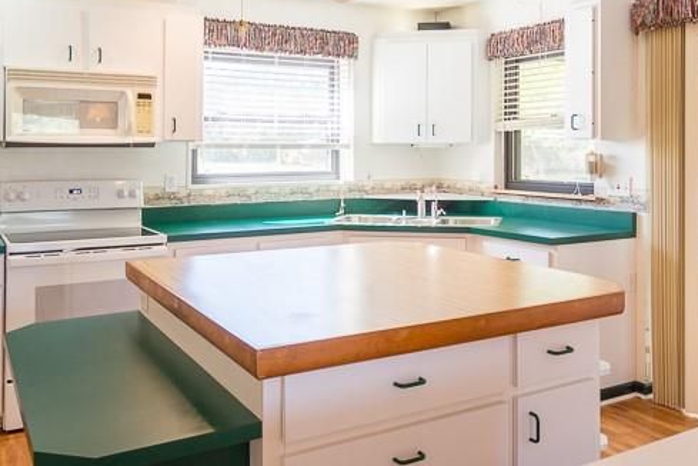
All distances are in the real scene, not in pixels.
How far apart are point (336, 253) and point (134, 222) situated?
2025 millimetres

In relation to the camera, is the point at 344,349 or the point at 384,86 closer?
the point at 344,349

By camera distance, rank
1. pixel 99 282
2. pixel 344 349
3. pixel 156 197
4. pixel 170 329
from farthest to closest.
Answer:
pixel 156 197 > pixel 99 282 > pixel 170 329 > pixel 344 349

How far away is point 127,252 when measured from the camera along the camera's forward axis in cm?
383

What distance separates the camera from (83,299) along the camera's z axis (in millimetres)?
3844

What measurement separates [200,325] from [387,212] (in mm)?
3451

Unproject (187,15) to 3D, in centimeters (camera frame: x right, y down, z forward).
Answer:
(-94, -128, 420)

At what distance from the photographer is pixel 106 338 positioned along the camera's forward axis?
2.21 metres

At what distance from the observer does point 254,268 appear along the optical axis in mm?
2455

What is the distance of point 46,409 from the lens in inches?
64.5

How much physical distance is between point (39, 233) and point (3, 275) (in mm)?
442

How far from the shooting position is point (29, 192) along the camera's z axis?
4.11m

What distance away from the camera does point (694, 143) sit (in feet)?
11.9

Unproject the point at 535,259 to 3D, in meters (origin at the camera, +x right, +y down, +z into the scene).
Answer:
(1.00, 0.13, 3.86)

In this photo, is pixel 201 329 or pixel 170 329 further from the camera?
pixel 170 329

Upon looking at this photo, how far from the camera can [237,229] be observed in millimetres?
4290

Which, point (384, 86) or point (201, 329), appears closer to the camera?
point (201, 329)

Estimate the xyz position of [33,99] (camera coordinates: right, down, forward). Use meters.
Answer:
(-1.65, -0.71, 3.88)

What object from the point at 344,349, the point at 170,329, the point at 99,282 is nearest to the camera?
the point at 344,349

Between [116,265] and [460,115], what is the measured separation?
7.98 ft

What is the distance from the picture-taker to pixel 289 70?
4.94m

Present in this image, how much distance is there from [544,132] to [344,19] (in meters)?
1.60

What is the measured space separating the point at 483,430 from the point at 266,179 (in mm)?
3303
